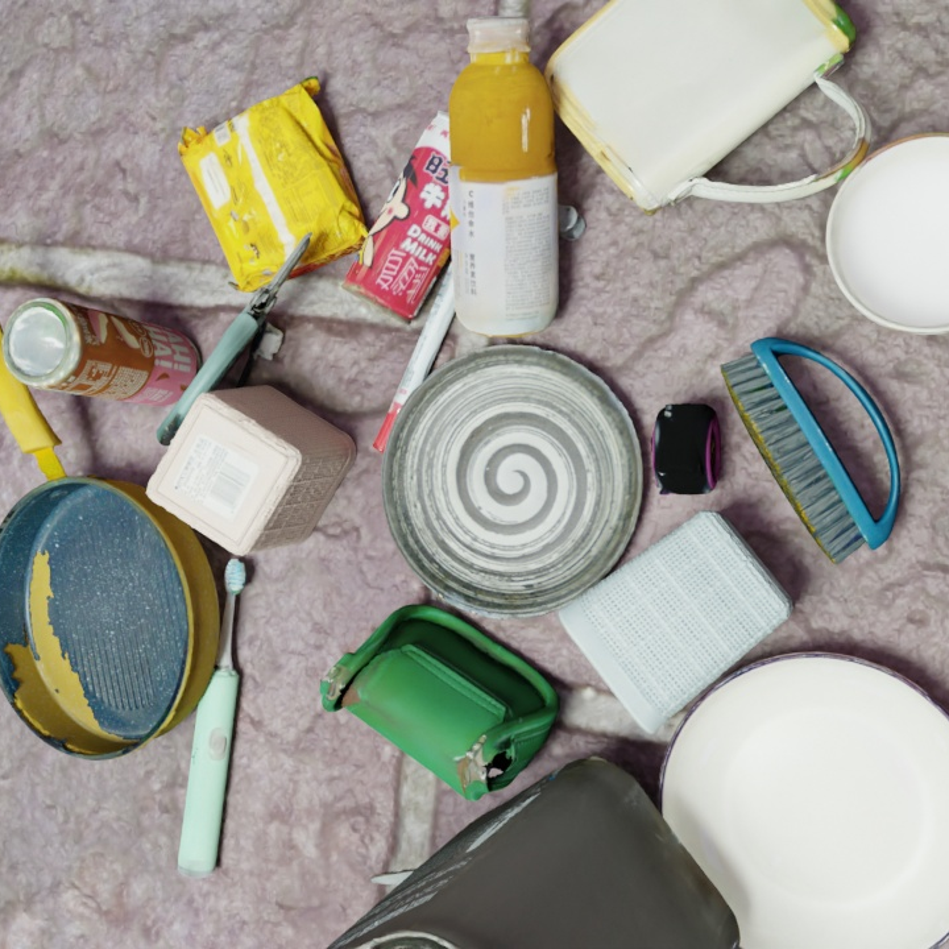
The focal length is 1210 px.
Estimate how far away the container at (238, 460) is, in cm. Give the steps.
Edges: (179, 428), (321, 518)
Actual span across the view ≈ 11.0 cm
Span in the image = √((321 − 179)² + (518 − 428)²) = 168 px
Depth = focal length × actual span ÷ span in the image = 1210 × 11.0 ÷ 168 = 79.2 cm
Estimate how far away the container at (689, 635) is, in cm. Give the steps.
Edges: (600, 677), (754, 554)
Actual span across the view ≈ 11.9 cm
Span in the image = √((754 − 600)² + (677 − 554)²) = 197 px
Depth = focal length × actual span ÷ span in the image = 1210 × 11.9 ÷ 197 = 73.1 cm
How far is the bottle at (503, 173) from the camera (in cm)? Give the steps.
Edges: (501, 16), (505, 337)
Actual span across the view ≈ 19.9 cm
Span in the image = √((505 − 501)² + (337 − 16)²) = 321 px
Depth = focal length × actual span ÷ span in the image = 1210 × 19.9 ÷ 321 = 75.0 cm
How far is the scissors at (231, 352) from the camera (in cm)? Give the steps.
Edges: (312, 237), (156, 433)
Actual span across the view ≈ 16.4 cm
Span in the image = √((312 − 156)² + (433 − 237)²) = 251 px
Depth = focal length × actual span ÷ span in the image = 1210 × 16.4 ÷ 251 = 79.1 cm
